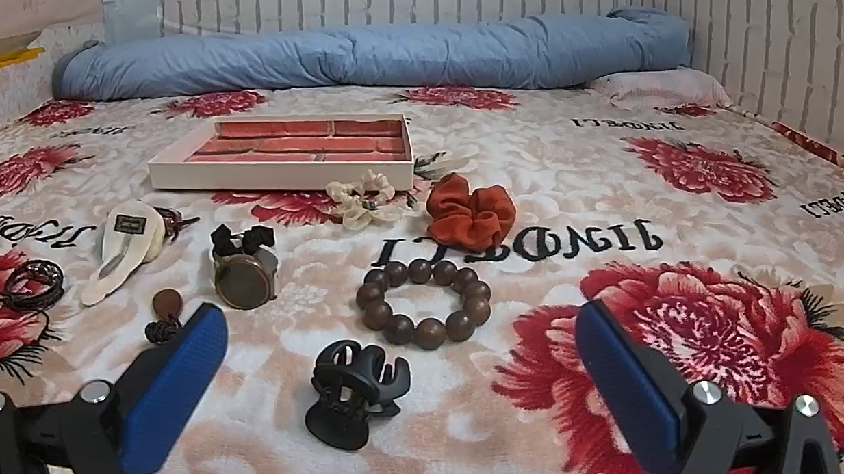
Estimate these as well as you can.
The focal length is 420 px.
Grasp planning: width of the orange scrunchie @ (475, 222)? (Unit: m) 0.08
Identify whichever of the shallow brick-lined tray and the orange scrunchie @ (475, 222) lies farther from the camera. shallow brick-lined tray
